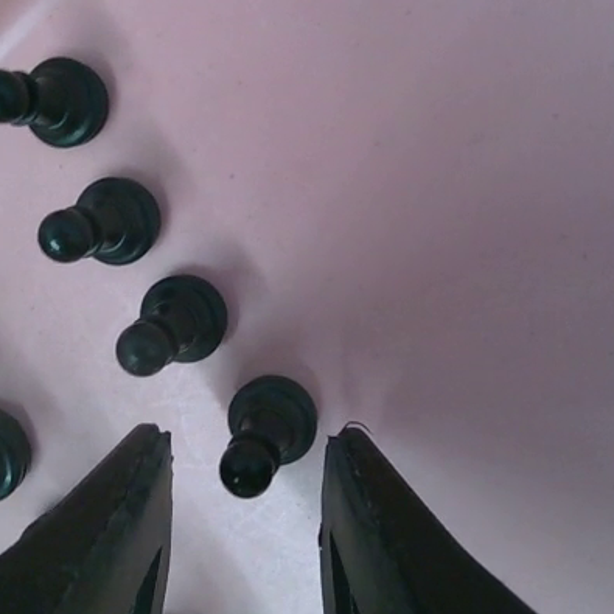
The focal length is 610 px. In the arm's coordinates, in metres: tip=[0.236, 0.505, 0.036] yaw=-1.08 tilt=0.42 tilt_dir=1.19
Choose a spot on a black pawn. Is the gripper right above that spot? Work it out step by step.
Black pawn: at (271, 412)
Going straight down, the gripper lands at: (253, 460)
Gap right in the image ~ 0.001 m
Gap up in the image ~ 0.005 m
Image right, in the arm's axes = (cos(yaw), sin(yaw)) = (cos(-1.08), sin(-1.08)) = (0.471, -0.882)
Image up, in the arm's axes = (-sin(yaw), cos(yaw)) = (0.882, 0.471)
Move = gap right * image right + gap up * image up = 0.001 * (0.471, -0.882) + 0.005 * (0.882, 0.471) = (0.005, 0.001) m
Goal = tip + move = (0.236, 0.505) + (0.005, 0.001) = (0.241, 0.506) m
Length of the move = sqrt(0.005**2 + 0.001**2) = 0.005 m
Lined up (within 0.02 m)? 0.005 < 0.02, so yes
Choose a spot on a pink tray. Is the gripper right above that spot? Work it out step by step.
Pink tray: at (426, 109)
Going straight down, the gripper lands at: (253, 460)
Gap right in the image ~ 0.023 m
Gap up in the image ~ 0.054 m
Image right, in the arm's axes = (cos(yaw), sin(yaw)) = (cos(-1.08), sin(-1.08)) = (0.471, -0.882)
Image up, in the arm's axes = (-sin(yaw), cos(yaw)) = (0.882, 0.471)
Move = gap right * image right + gap up * image up = 0.023 * (0.471, -0.882) + 0.054 * (0.882, 0.471) = (0.058, 0.005) m
Goal = tip + move = (0.236, 0.505) + (0.058, 0.005) = (0.294, 0.510) m
Length of the move = sqrt(0.058**2 + 0.005**2) = 0.058 m
Lined up (within 0.02 m)? 0.058 >= 0.02, so no
